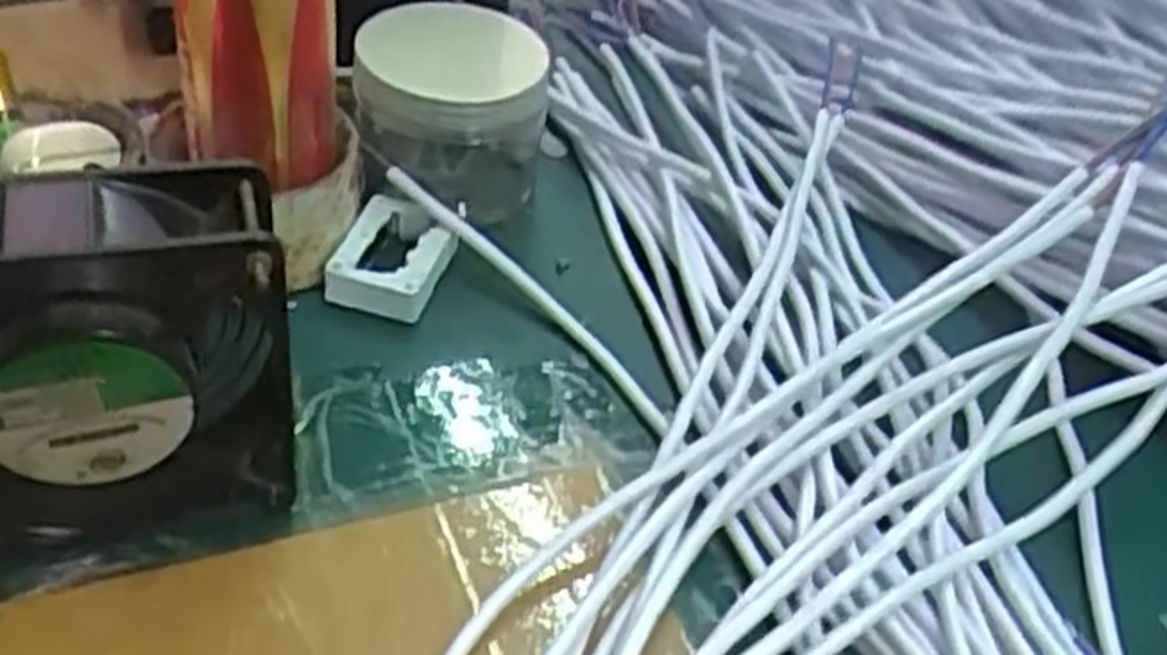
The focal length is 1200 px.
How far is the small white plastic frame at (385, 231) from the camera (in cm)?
50.9
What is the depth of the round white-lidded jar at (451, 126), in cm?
54.7
